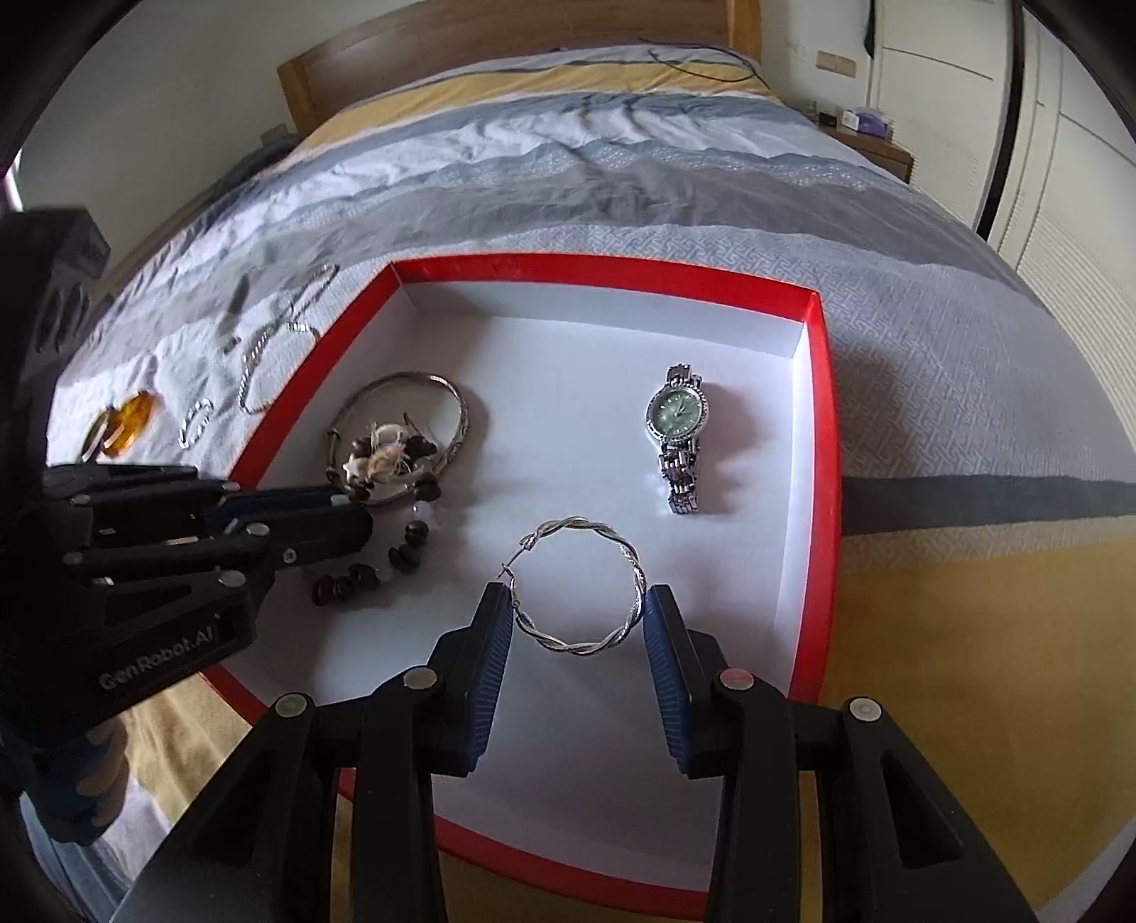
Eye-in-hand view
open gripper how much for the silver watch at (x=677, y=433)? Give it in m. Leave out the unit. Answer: 0.018
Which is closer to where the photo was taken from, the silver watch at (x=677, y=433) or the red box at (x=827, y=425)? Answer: red box
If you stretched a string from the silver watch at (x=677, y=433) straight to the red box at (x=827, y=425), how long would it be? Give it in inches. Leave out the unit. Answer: 2.1
